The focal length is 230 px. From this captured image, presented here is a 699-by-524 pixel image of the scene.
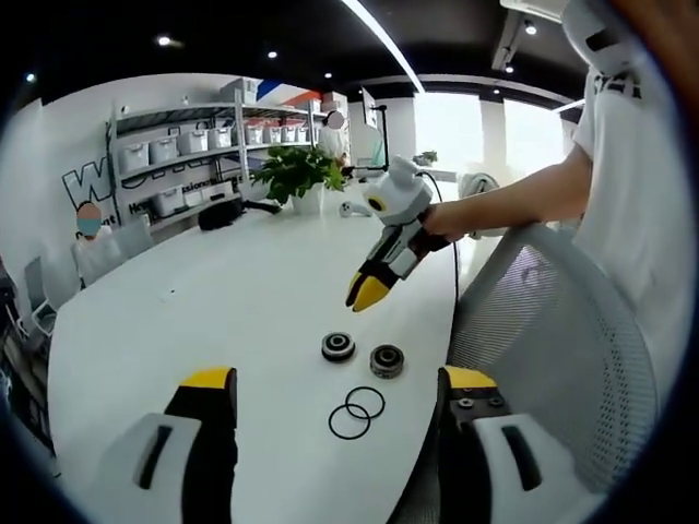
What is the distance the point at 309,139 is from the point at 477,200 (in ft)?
12.136

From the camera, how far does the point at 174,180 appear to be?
2009mm

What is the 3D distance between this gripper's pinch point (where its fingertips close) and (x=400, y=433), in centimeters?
14.3

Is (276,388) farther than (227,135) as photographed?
No

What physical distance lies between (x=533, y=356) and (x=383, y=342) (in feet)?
0.662

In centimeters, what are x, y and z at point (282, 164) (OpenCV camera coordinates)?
(-25.1, -40.8, 84.0)

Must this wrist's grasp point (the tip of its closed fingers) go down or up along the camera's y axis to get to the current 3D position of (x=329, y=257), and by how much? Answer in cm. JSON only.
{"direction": "up", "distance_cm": 7.9}

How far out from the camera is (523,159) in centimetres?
379.2

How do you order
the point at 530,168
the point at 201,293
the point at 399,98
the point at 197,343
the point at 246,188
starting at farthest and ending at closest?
the point at 399,98
the point at 530,168
the point at 246,188
the point at 201,293
the point at 197,343

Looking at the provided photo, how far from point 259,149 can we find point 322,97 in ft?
8.652

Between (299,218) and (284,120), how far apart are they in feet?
11.202

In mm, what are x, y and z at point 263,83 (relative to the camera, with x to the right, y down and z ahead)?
(-1330, -2992, 2729)

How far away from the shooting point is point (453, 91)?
151.39 inches

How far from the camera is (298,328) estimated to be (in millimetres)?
342

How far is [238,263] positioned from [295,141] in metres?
3.078

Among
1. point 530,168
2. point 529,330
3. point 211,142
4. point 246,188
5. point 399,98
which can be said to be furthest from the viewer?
point 399,98

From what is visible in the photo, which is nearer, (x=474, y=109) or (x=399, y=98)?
(x=474, y=109)

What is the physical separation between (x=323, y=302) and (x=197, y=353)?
23.4 cm

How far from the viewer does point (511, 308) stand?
24.4 centimetres

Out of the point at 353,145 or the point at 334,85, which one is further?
the point at 353,145

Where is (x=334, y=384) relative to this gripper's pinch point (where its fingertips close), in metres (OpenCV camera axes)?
(-0.016, 0.083, 0.133)

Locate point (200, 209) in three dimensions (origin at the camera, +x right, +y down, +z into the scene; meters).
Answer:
(-1.462, -0.574, 1.957)

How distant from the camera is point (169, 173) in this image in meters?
1.921

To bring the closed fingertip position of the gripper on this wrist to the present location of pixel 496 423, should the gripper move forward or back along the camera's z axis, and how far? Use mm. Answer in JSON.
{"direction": "back", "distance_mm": 64}

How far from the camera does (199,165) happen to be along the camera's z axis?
89.11 inches

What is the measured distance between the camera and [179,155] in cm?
162.8

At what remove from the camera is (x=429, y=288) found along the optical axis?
16.20 inches
